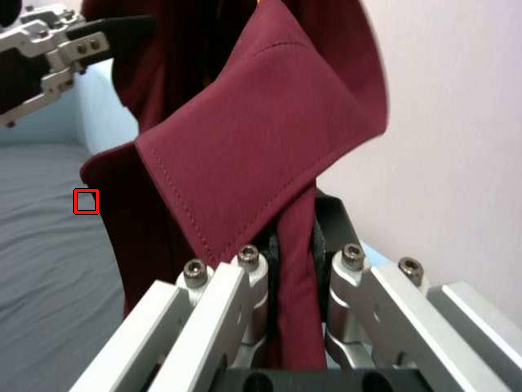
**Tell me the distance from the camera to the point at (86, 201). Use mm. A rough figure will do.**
883 millimetres.

